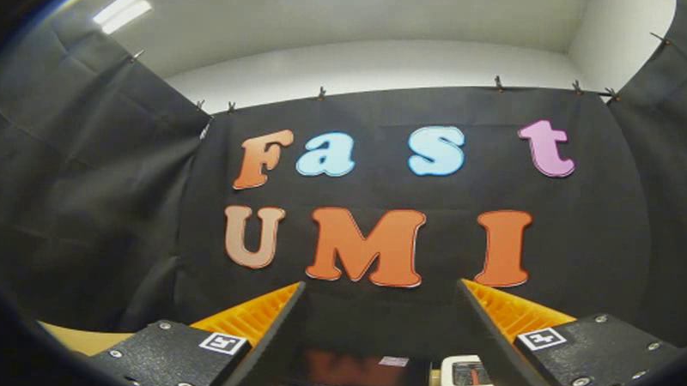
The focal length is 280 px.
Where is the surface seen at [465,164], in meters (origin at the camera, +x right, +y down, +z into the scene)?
(0.475, -0.129, 1.020)

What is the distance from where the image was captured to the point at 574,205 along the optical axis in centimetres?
80.4

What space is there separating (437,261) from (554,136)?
78.0cm

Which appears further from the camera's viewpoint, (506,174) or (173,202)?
(173,202)

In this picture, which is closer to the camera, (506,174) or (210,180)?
(506,174)

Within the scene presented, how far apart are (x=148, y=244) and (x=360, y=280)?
131.8 cm

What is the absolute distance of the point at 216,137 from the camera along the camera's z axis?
5.372 ft

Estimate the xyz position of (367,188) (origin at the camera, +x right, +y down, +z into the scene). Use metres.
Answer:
(0.099, -0.022, 1.142)

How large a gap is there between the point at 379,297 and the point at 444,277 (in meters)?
0.26

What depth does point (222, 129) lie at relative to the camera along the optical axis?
5.424 feet

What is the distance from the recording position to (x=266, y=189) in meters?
1.35

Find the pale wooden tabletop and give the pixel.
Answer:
(82, 338)

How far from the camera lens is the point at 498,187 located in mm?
942

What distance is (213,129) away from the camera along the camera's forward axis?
5.498 feet

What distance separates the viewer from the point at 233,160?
1.53 m

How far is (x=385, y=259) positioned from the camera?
1.02m

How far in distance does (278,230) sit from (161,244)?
87.4 cm
